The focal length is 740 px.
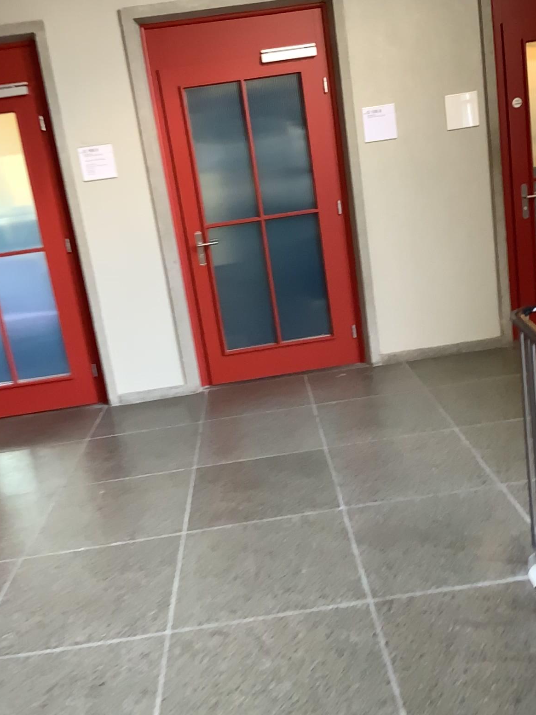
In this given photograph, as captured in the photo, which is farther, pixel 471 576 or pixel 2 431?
pixel 2 431

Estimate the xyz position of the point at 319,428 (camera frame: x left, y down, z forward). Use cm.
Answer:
(-29, 39, 412)

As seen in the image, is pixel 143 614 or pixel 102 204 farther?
pixel 102 204

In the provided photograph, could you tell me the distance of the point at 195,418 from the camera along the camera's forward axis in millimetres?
4554

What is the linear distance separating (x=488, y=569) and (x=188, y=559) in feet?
3.78

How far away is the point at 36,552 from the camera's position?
3.20 meters

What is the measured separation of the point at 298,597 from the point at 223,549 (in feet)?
1.61

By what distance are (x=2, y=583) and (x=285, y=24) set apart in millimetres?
3588

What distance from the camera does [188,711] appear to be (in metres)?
2.15

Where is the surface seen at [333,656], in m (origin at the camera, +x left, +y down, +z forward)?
(-0.20, 0.92, 2.29)

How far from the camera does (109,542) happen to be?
126 inches

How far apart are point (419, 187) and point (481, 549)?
2787mm

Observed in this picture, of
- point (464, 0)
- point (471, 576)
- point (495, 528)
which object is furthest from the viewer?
point (464, 0)

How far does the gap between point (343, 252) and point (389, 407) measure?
116 cm

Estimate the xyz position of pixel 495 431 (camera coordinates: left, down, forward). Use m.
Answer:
(-1.16, 0.38, 3.72)

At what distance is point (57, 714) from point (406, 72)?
403 cm

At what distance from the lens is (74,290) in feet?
16.0

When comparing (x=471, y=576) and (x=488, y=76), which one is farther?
(x=488, y=76)

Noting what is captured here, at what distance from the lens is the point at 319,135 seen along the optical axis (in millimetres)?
4739

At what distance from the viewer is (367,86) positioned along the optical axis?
462cm

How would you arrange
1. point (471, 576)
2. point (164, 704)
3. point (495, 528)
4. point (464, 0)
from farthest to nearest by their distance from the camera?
point (464, 0)
point (495, 528)
point (471, 576)
point (164, 704)

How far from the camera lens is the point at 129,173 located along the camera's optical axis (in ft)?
15.5

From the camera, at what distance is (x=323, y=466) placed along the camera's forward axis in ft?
11.9
